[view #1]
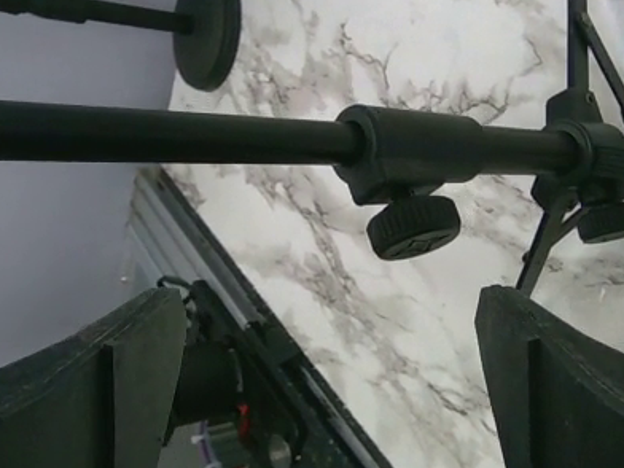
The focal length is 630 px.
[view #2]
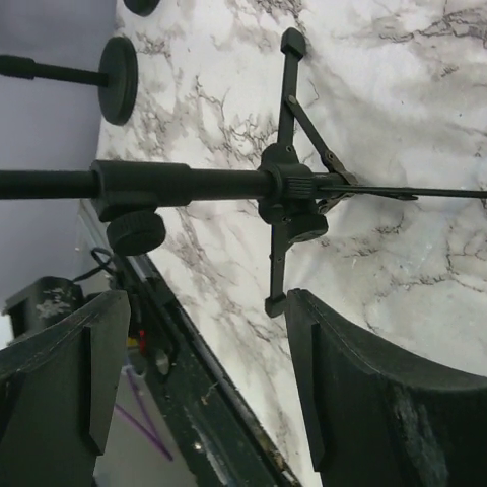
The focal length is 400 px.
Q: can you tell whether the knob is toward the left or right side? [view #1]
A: right
